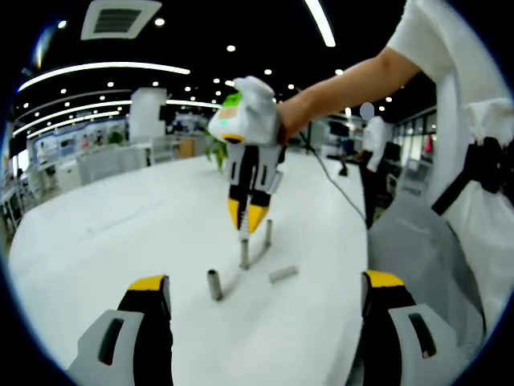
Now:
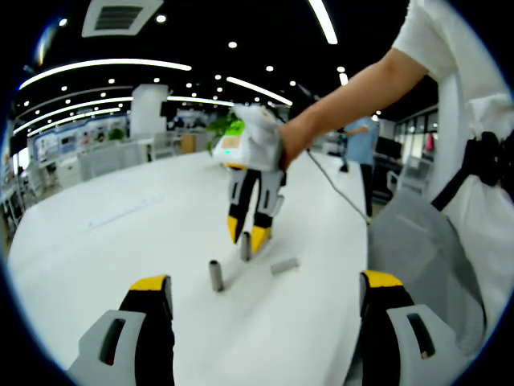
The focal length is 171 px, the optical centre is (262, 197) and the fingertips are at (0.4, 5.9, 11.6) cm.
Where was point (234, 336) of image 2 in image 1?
[233, 345]
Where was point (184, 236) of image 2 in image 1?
[182, 243]
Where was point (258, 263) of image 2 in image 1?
[256, 271]
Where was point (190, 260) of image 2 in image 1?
[189, 267]
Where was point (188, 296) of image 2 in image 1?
[187, 304]
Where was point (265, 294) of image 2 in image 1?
[264, 302]
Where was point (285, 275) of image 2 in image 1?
[284, 282]
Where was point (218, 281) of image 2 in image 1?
[216, 289]
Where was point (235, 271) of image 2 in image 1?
[234, 279]
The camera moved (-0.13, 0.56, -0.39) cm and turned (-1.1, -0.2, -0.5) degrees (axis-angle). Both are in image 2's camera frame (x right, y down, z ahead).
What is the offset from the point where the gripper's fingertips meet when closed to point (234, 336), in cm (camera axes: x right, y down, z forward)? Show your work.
Match in image 1: (233, 345)
Lens distortion: too large to triangulate
Estimated depth ≈ 15.1 cm
Right of the camera ≈ -3.4 cm
Down from the camera ≈ 16.6 cm
From the fingertips = (right, down, depth) - fingertips = (-3.4, 16.6, 15.1) - (0.4, 5.9, 11.6) = (-3.8, 10.7, 3.5) cm
Between the fingers? no
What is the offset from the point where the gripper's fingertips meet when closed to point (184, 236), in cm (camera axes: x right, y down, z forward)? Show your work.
Match in image 1: (182, 243)
Lens distortion: small
Corrected for the turn = (182, 243) rotated by (1.1, 0.2, 0.5) degrees = (183, 239)
Shift in y = 239 - 236 = 3 px, too small to triangulate
Estimated depth ≈ 32.0 cm
Right of the camera ≈ -16.2 cm
Down from the camera ≈ 8.2 cm
From the fingertips = (right, down, depth) - fingertips = (-16.2, 8.2, 32.0) - (0.4, 5.9, 11.6) = (-16.6, 2.3, 20.4) cm
Between the fingers? no
